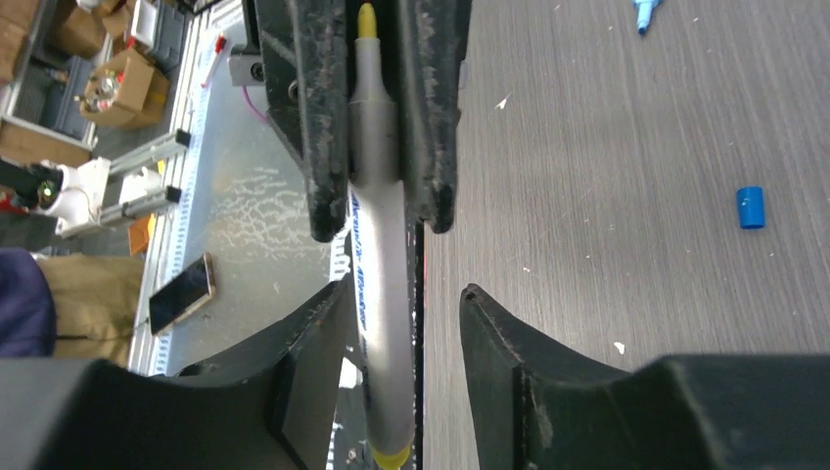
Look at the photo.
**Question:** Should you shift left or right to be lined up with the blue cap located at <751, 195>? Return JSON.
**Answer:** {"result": "right"}

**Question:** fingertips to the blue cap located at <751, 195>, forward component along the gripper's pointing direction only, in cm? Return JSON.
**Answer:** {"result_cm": 15.0}

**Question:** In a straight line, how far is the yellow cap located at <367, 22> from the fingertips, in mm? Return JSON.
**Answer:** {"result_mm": 88}

